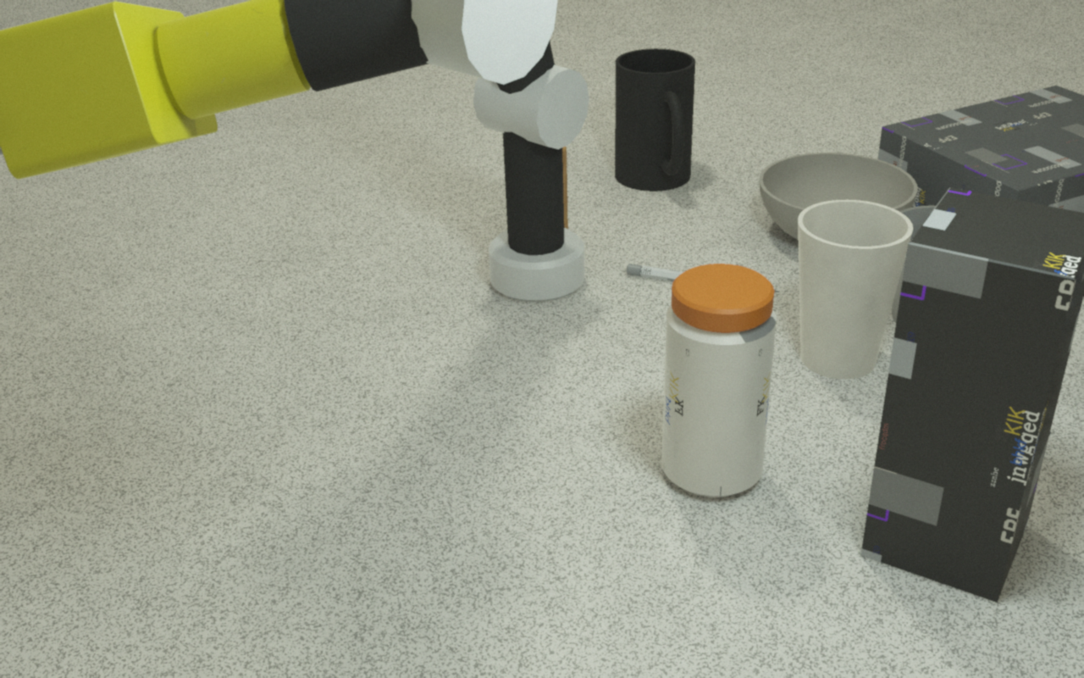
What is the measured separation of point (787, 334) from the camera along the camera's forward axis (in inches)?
33.77

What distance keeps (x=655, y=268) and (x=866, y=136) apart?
1.233ft

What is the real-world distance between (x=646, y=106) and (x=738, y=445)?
0.457 meters

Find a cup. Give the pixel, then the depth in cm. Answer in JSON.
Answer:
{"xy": [848, 283], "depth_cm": 75.7}

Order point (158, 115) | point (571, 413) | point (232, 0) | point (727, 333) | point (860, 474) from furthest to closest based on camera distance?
point (232, 0), point (571, 413), point (860, 474), point (727, 333), point (158, 115)

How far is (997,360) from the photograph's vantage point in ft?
1.813

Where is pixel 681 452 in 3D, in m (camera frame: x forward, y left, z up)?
(0.686, -0.083, -0.067)

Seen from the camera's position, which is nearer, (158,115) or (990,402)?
(158,115)

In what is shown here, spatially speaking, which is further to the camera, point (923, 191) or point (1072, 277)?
point (923, 191)

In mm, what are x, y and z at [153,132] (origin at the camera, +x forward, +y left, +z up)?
(459, 155, 82)

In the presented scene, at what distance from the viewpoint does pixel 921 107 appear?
4.099 ft

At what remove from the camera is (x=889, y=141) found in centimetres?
103.4

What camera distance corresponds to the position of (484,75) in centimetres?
48.1

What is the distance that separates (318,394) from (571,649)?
296mm

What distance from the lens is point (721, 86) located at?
1323 mm

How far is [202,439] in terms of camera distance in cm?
76.6

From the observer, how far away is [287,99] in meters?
1.328

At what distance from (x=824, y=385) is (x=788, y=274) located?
0.162 m
